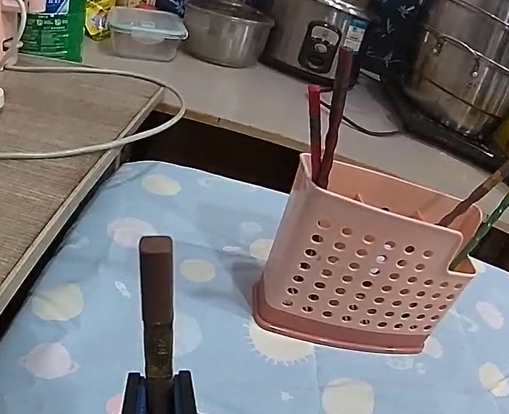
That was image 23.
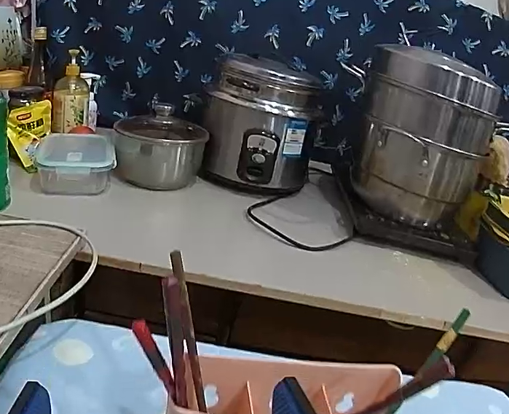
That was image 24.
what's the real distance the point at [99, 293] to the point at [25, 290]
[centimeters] 19.9 centimetres.
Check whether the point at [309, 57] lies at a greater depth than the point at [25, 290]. Yes.
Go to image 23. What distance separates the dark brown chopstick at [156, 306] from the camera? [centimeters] 9.1 centimetres.
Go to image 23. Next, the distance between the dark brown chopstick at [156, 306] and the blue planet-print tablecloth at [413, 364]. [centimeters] 38.1 centimetres.
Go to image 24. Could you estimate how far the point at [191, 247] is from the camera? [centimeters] 67.2 centimetres.
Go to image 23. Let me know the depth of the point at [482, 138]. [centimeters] 87.7 centimetres.
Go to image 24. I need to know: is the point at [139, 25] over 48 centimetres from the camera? Yes.
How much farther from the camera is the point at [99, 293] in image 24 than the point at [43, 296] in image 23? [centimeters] 30.3 centimetres.
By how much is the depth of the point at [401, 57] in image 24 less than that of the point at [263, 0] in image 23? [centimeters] 35.8 centimetres.
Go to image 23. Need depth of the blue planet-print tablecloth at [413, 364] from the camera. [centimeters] 40.2 centimetres.
